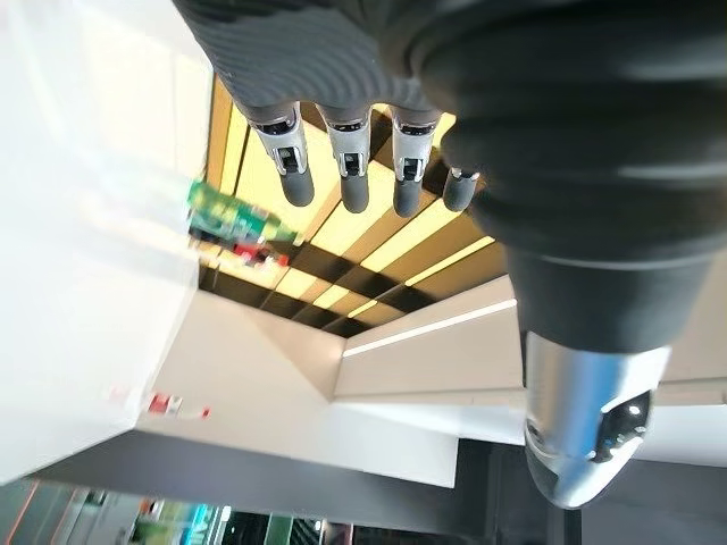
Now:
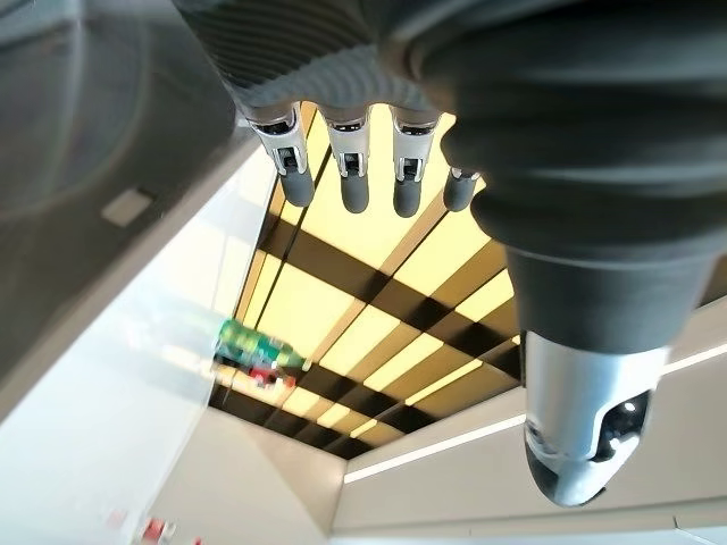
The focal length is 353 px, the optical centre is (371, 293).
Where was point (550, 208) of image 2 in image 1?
on the gripper
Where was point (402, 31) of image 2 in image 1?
on the gripper
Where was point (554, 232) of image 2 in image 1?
on the gripper
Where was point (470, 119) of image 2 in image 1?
on the gripper
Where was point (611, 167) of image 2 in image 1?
on the gripper
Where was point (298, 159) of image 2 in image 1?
on the gripper
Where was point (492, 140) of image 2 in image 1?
on the gripper
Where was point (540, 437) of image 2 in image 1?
on the gripper
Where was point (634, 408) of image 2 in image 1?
on the gripper
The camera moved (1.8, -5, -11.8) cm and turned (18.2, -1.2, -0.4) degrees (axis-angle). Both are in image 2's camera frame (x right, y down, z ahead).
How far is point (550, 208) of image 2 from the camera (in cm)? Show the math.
In image 1: it moves with the camera, so can't triangulate
Depth ≈ 6.0 cm
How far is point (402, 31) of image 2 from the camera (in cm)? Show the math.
In image 1: it moves with the camera, so can't triangulate
Depth ≈ 6.0 cm
